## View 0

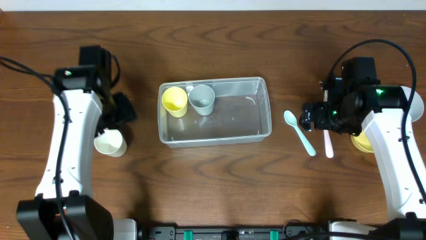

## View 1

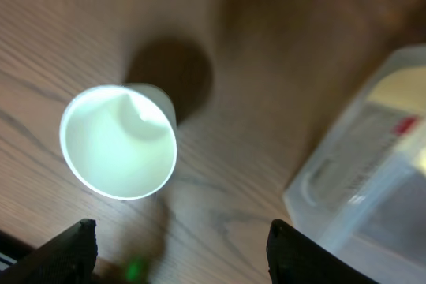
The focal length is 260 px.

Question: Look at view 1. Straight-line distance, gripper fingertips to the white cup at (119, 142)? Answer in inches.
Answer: about 5.8 in

